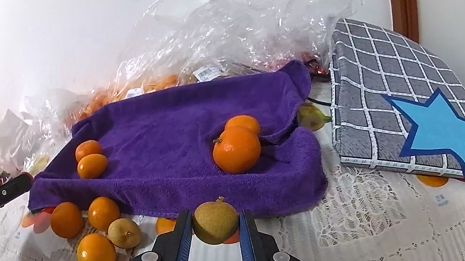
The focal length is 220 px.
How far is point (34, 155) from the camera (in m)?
0.35
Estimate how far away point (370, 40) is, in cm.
24.9
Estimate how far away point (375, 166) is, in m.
0.15
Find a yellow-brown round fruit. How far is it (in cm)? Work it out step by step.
Position in the image: (215, 220)
Edges: (197, 236), (232, 206)
Apparent span = √((232 − 197)² + (236 − 206)²) = 46 px
Physical span ≈ 2.4 cm
Distance from the camera = focal length × physical span ÷ apparent span = 220 × 2.4 ÷ 46 = 11.5 cm
